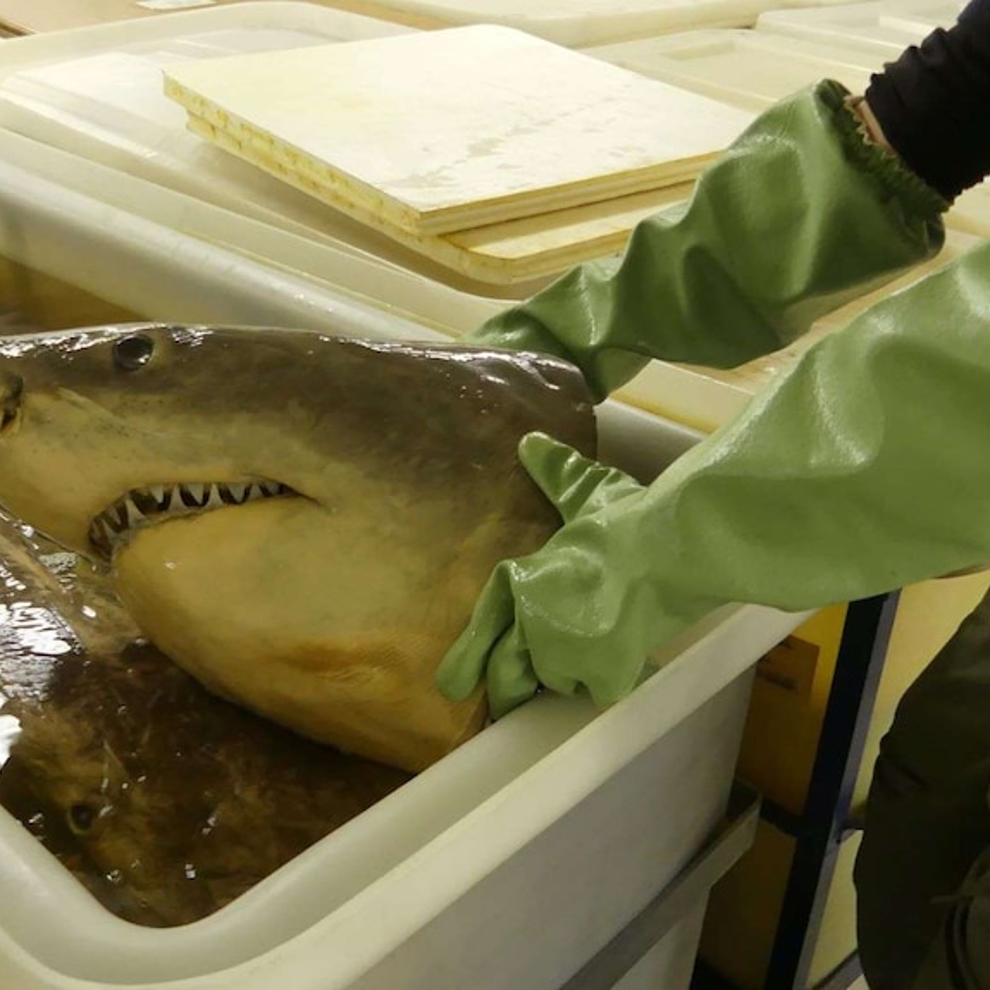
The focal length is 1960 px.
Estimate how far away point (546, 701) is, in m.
1.086
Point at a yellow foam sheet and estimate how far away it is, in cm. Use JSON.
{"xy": [455, 128], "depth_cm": 173.2}
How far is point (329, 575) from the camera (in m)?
1.137
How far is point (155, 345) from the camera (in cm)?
115.8
